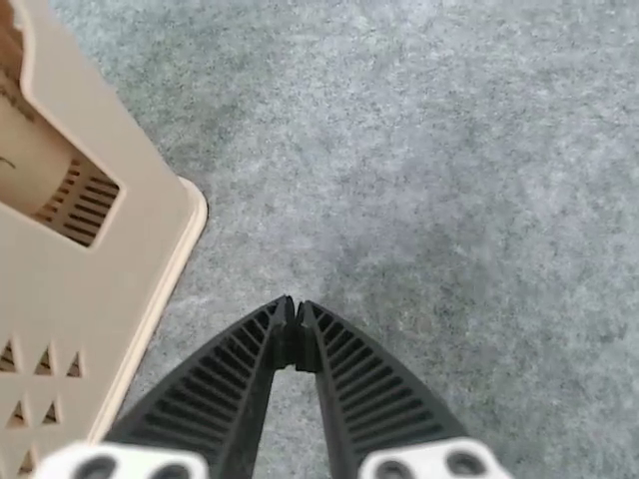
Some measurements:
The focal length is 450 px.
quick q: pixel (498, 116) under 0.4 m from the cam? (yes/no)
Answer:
Yes.
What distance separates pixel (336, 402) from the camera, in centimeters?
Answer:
About 8.9 cm.
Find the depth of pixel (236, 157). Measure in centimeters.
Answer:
About 21.0 cm.
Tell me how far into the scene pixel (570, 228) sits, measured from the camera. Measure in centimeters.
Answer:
About 18.4 cm.
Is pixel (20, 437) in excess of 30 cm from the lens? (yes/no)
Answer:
No.
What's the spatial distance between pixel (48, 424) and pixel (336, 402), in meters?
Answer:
About 0.108 m.
